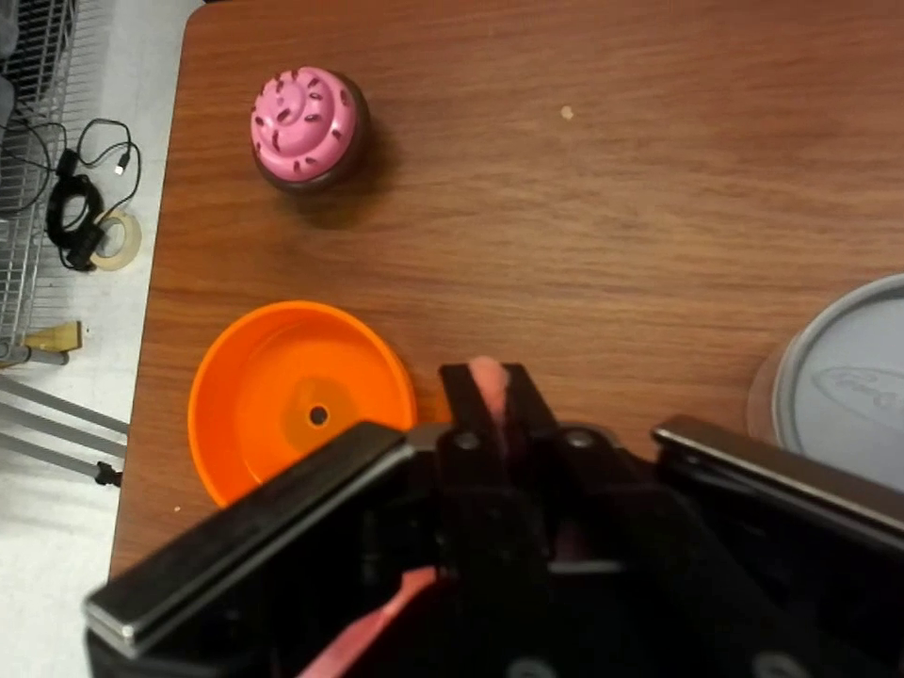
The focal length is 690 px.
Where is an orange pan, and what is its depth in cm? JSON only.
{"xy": [279, 377], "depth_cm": 28.0}
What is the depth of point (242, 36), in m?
0.331
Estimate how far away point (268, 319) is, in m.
0.263
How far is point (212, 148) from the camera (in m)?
0.326
